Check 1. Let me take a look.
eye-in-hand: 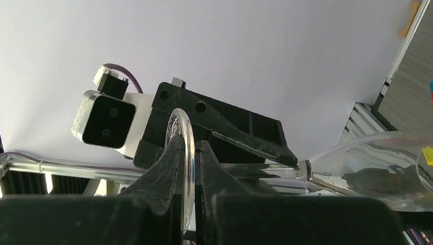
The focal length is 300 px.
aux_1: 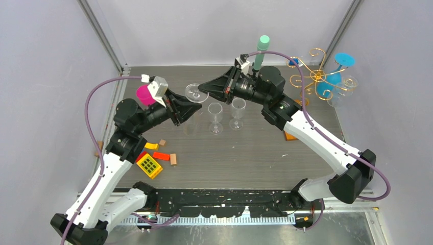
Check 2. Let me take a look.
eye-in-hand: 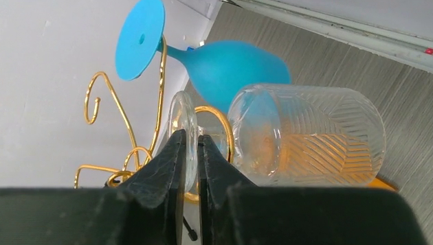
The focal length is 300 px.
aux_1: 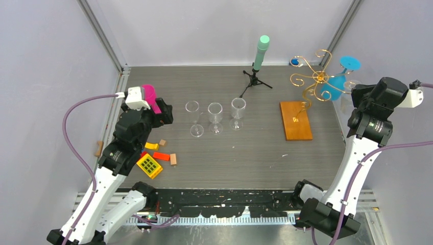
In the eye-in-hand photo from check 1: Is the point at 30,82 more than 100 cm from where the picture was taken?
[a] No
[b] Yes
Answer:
a
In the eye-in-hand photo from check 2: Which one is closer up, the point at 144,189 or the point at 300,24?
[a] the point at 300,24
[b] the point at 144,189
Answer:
b
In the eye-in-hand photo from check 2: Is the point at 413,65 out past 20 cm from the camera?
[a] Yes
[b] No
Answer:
a
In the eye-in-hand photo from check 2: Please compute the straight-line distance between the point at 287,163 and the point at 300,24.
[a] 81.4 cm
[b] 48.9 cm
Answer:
b
